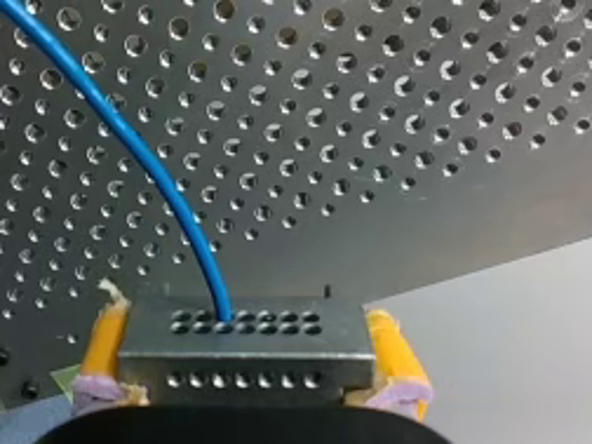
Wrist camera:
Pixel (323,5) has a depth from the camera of 0.290 metres.
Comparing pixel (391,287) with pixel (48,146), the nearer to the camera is pixel (48,146).
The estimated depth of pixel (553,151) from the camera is 0.342 metres.
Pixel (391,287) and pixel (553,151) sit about 0.105 metres from each other.
